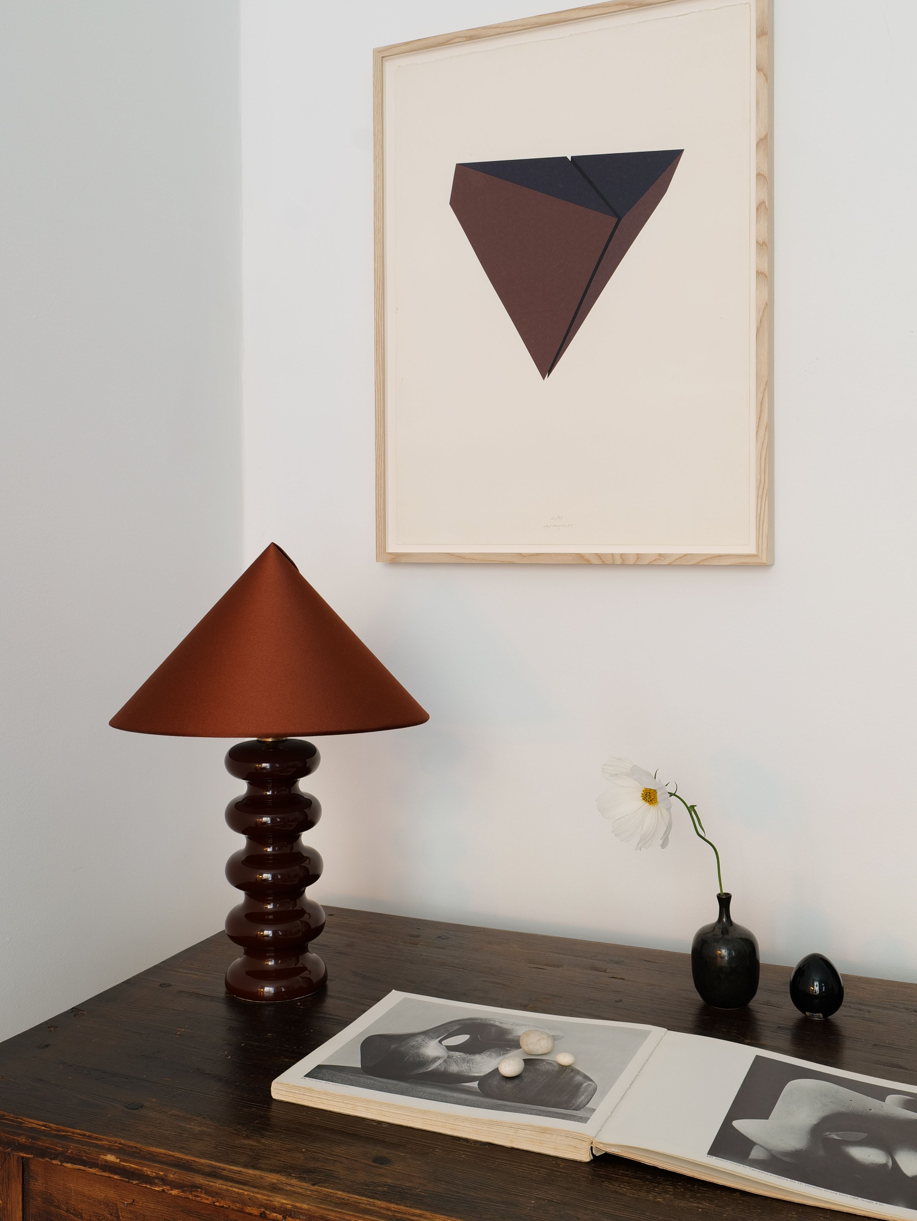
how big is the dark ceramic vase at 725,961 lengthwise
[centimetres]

12 cm

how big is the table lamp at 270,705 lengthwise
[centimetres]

50 cm

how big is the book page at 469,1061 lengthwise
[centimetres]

35 cm

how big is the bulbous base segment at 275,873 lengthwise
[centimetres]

30 cm

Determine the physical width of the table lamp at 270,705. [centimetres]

36 cm

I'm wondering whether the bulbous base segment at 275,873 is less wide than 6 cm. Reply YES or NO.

NO

